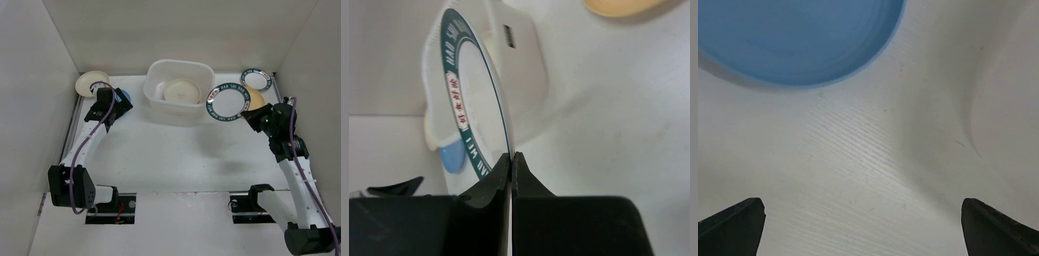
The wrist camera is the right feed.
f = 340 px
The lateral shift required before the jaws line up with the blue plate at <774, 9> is 79 millimetres left.
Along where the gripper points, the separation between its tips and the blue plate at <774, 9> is 190 millimetres.
